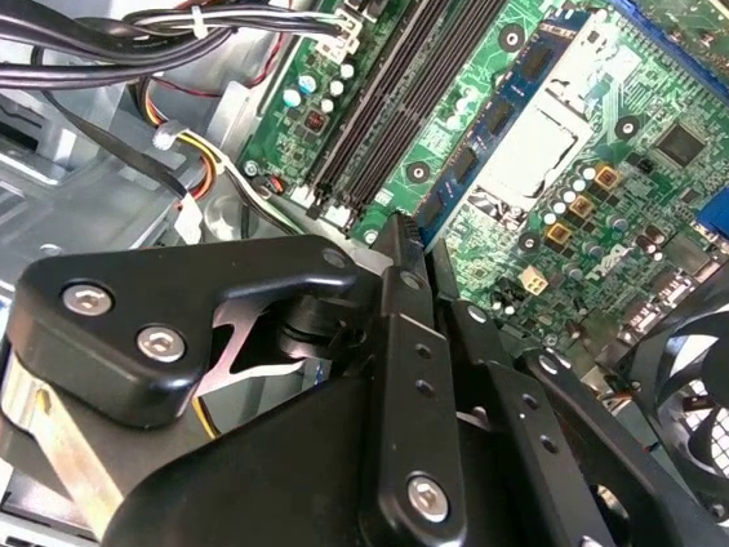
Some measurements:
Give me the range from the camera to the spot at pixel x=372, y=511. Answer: It's 6.3 centimeters away.
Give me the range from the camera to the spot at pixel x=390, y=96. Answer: It's 24.0 centimeters away.
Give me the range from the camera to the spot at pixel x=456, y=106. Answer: It's 24.5 centimeters away.
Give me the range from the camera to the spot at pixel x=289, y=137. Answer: It's 25.6 centimeters away.
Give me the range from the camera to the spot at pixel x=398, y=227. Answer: It's 16.1 centimeters away.
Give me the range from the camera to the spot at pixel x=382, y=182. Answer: It's 26.3 centimeters away.
